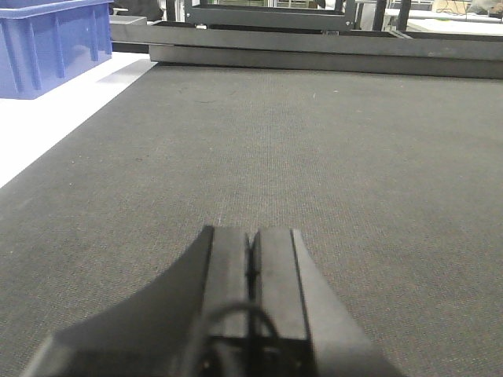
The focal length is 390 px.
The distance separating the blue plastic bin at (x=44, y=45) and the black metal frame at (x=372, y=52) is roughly 28 in.
